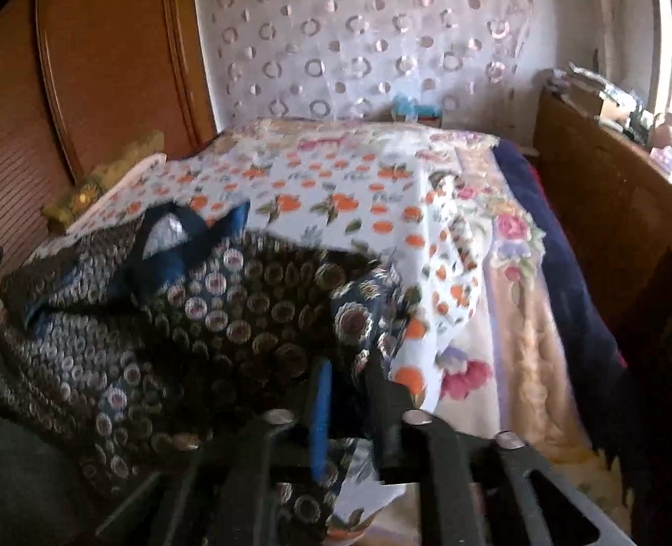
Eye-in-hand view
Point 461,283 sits 0.5 meters from the camera.
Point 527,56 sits 1.4 meters from the camera.
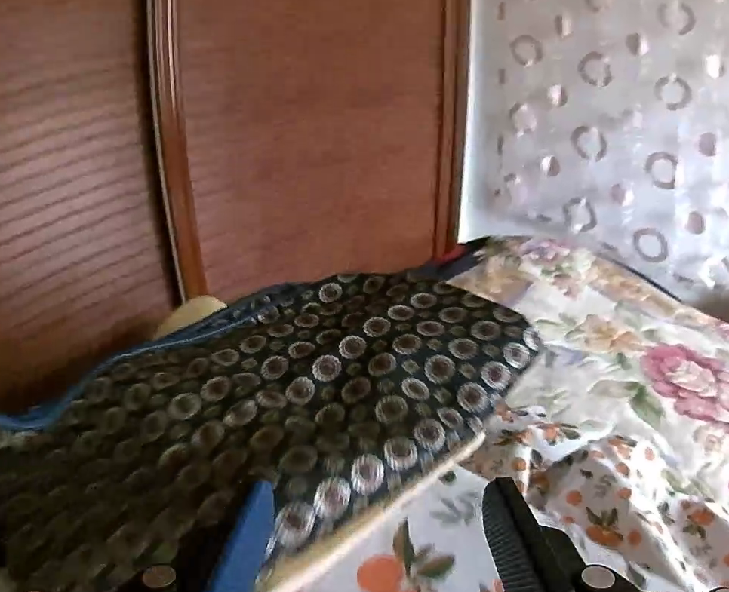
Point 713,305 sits 1.5 meters from the camera.
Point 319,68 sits 0.8 meters from the camera.
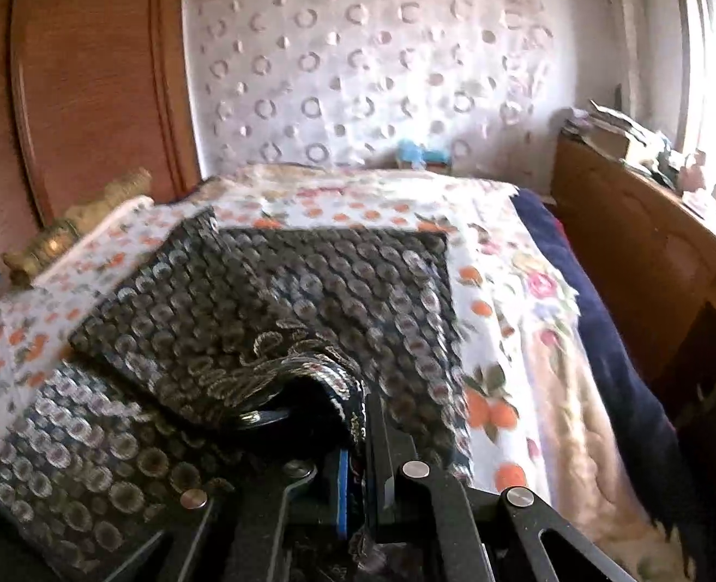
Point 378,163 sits 2.1 meters from the camera.
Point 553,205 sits 1.9 meters from the camera.
